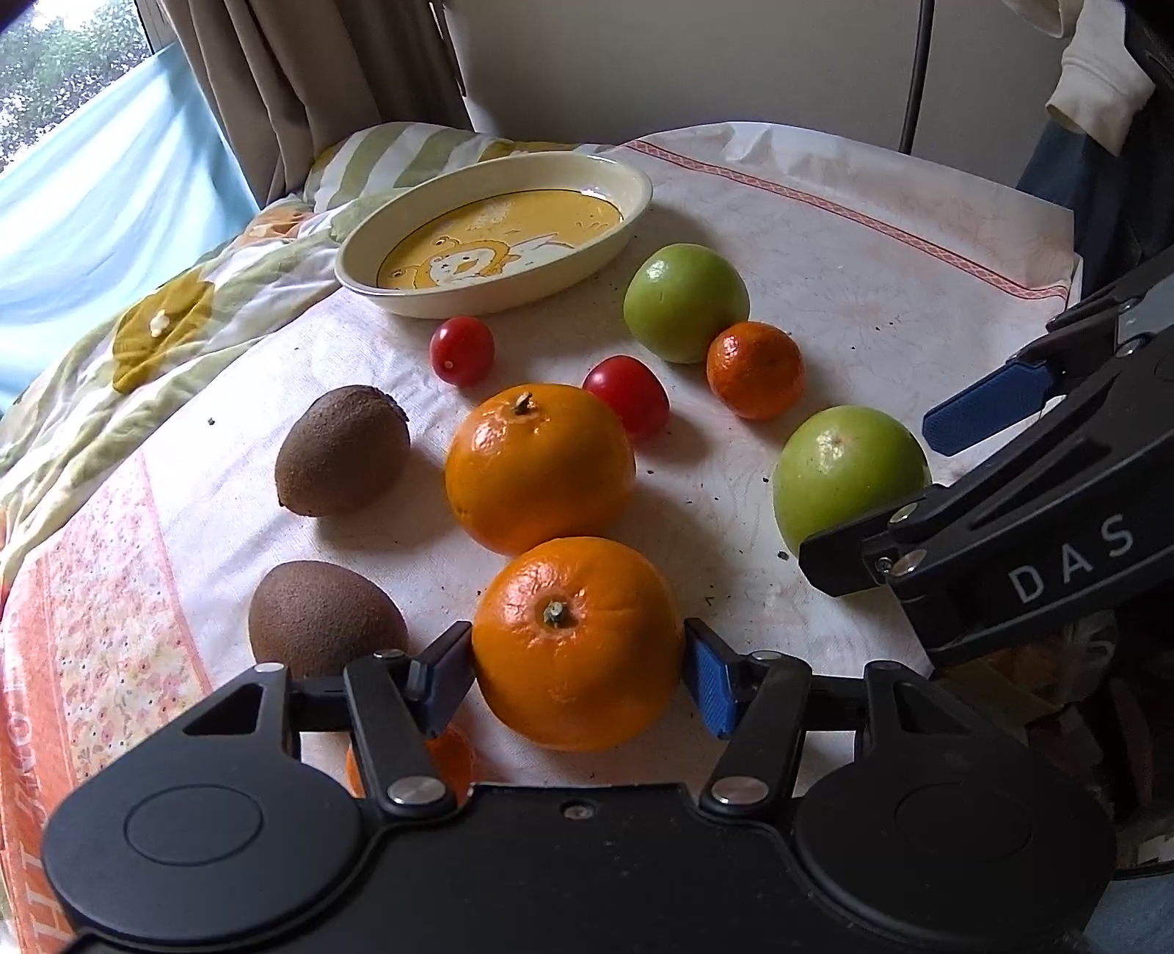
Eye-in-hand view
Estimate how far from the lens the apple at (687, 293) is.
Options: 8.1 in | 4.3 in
8.1 in
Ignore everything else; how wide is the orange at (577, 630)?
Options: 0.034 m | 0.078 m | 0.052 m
0.052 m
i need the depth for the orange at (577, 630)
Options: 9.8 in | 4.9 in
4.9 in
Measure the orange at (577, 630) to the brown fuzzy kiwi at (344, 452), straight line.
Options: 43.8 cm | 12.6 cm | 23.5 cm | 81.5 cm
12.6 cm
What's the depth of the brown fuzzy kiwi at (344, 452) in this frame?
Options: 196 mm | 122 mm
196 mm
